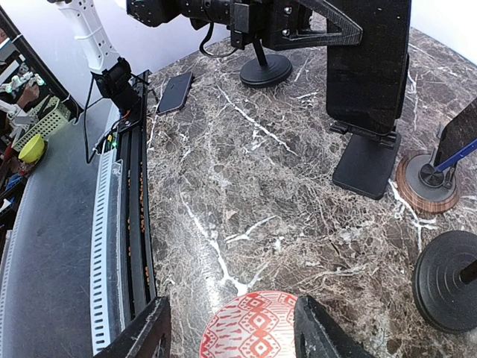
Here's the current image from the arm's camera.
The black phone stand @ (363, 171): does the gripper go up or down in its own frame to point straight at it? down
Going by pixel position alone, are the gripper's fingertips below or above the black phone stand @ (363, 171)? below
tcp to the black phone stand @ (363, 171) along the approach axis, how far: approx. 210 millimeters
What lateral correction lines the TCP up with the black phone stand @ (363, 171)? 166 millimeters to the right
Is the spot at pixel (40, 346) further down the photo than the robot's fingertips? yes
